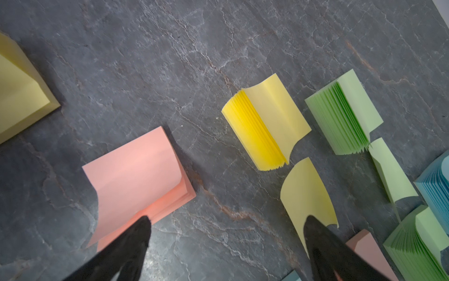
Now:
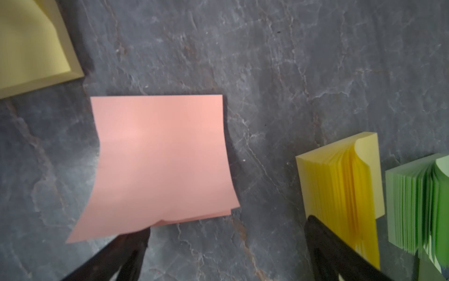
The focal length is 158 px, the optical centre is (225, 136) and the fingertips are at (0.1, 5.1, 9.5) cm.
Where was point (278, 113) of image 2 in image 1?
[197, 86]
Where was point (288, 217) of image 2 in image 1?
[232, 158]
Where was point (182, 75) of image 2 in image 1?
[122, 85]
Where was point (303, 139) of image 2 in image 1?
[223, 98]
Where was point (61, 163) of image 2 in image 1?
[57, 163]
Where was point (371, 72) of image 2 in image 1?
[259, 36]
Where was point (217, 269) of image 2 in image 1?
[187, 213]
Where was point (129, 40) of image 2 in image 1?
[83, 76]
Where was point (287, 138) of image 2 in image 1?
[210, 101]
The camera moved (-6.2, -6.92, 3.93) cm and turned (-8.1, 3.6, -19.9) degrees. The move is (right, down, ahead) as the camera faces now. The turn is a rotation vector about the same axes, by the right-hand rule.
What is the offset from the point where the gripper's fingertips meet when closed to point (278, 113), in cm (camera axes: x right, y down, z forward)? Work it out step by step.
In image 1: (197, 86)
Lens distortion: small
Without the rotation = (197, 86) rotated by (8.1, -3.6, 19.9) degrees = (209, 51)
Parallax in x = 209 - 278 = -69 px
Pixels from centre = 209 - 225 = -16 px
Depth = (focal length * move right - pixels from centre * move ahead) / parallax = (158 * (-6.2) - (-16) * 3.93) / (-69) = (-979.6 - (-62.88)) / (-69) = -916.72 / (-69) = 13.3 cm
Right of the camera = (x - centre x) * depth / focal length = (278 - 225) * 13.3 / 158 = 4.5 cm
Down from the camera = (y - centre y) * depth / focal length = (113 - 136) * 13.3 / 158 = -1.9 cm
From the fingertips = (right, down, depth) - fingertips = (4.5, -1.9, 13.3) - (0.1, 5.1, 9.5) = (4.4, -7.0, 3.8) cm
Between the fingers? no
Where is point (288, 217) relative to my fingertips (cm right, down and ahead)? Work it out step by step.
In image 1: (232, 158)
Lens distortion: small
Without the rotation = (232, 158) rotated by (8.1, -3.6, 19.9) degrees = (218, 135)
Parallax in y = 135 - 217 = -82 px
Pixels from centre = 135 - 136 = -1 px
Depth = (focal length * move down - pixels from centre * move ahead) / parallax = (158 * (-6.92) - (-1) * 3.93) / (-82) = (-1093.36 - (-3.93)) / (-82) = -1089.43 / (-82) = 13.3 cm
Right of the camera: about 5.3 cm
Down from the camera: about 6.4 cm
From the fingertips = (right, down, depth) - fingertips = (5.3, 6.4, 13.3) - (0.1, 5.1, 9.5) = (5.2, 1.3, 3.8) cm
Between the fingers? no
